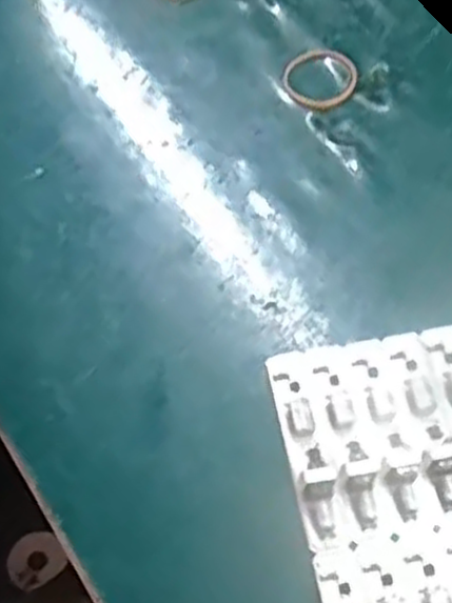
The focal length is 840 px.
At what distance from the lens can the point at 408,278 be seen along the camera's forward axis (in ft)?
1.080

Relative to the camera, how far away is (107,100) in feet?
1.220

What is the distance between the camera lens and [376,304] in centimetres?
32.3

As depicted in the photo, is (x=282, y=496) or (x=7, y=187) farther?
(x=7, y=187)

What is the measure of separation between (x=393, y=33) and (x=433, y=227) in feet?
0.331

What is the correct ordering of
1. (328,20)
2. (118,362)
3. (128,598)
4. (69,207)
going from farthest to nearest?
(328,20)
(69,207)
(118,362)
(128,598)

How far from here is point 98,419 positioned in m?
0.304

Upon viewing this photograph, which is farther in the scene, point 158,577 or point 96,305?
point 96,305

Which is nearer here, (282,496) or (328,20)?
(282,496)

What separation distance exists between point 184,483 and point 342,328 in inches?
3.31

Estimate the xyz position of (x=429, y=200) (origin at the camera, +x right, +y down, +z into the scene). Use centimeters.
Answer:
(8.3, -4.1, 34.7)

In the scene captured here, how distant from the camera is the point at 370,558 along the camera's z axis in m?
0.275

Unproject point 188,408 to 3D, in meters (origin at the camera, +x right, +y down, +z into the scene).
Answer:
(-0.014, 0.039, 0.304)

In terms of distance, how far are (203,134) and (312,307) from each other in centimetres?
9.3

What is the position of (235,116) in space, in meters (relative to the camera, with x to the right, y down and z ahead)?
(0.004, -0.077, 0.368)

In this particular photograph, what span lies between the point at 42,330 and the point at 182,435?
0.069 m

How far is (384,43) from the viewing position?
15.13 inches

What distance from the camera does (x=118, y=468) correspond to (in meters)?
0.294

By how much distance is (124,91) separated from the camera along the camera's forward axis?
0.374m

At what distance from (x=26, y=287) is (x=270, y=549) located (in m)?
0.139

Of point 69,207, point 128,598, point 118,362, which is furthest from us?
point 69,207

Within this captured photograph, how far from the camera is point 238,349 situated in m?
0.313

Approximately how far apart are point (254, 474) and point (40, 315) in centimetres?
10.3
